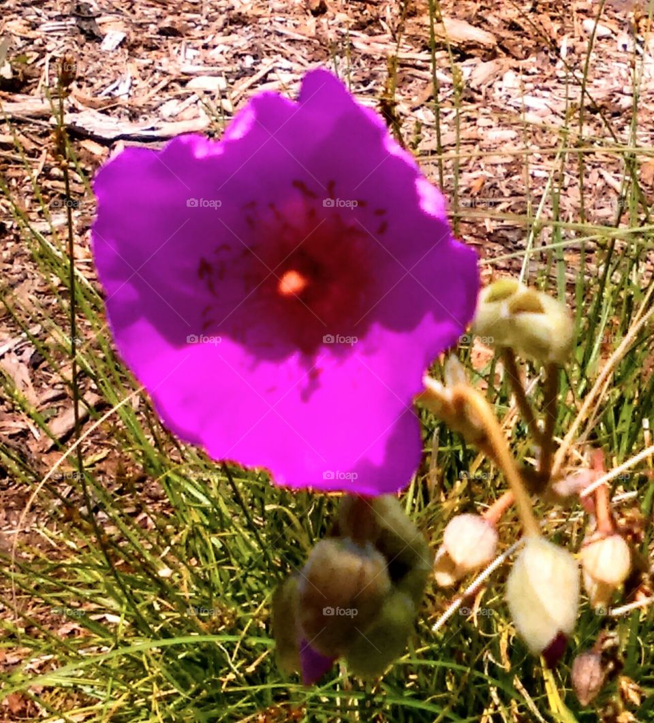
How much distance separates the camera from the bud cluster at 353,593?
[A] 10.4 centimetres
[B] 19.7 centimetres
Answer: B
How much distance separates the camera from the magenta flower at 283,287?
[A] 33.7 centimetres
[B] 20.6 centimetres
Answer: B
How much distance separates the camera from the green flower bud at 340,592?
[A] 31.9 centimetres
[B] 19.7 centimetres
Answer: B
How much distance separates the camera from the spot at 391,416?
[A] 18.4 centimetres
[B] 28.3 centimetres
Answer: A
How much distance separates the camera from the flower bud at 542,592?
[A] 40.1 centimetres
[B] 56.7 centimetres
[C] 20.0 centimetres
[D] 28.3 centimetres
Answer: C
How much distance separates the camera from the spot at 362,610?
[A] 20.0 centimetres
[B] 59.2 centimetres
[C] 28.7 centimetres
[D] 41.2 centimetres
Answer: A
